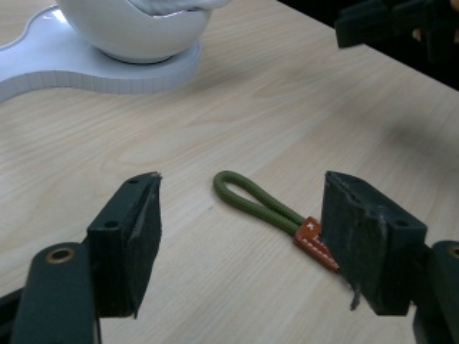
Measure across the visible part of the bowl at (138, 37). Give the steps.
True size ≈ 10.2 cm
Opposite edges: (71, 24), (196, 39)
Size in pixels = √((196 − 71)² + (39 − 24)²) = 126 px
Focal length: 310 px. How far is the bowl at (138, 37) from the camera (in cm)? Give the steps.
Distance = focal length × true size / size in pixels = 310 × 10.2 / 126 = 25.1 cm
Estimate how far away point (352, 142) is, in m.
0.29
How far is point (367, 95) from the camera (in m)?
0.36
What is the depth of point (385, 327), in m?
0.18
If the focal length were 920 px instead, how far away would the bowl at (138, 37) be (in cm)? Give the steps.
Distance = focal length × true size / size in pixels = 920 × 10.2 / 126 = 74.5 cm
